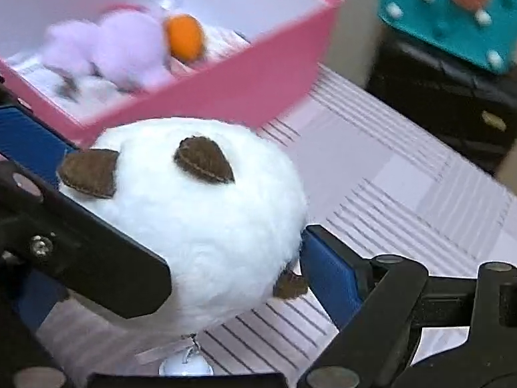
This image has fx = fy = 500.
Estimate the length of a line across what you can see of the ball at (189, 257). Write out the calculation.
Real span ~ 6.4 cm
Edges: (175, 117), (198, 333)
Span in the image = sqrt((198 - 175)**2 + (333 - 117)**2) = 217 px
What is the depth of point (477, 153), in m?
0.900
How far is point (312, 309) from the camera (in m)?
0.301
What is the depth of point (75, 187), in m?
0.139
